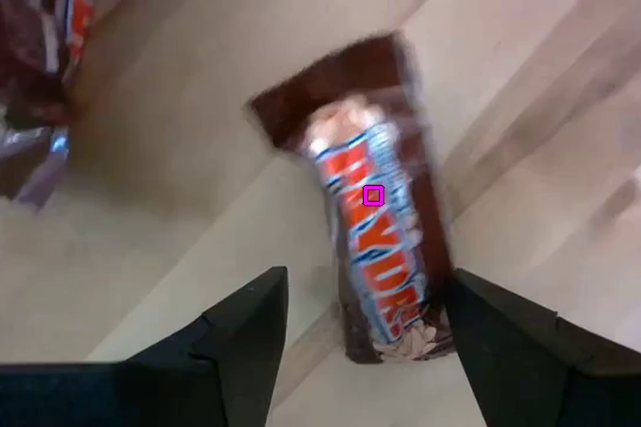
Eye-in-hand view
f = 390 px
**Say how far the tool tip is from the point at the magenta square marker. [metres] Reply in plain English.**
Looks like 0.033 m.

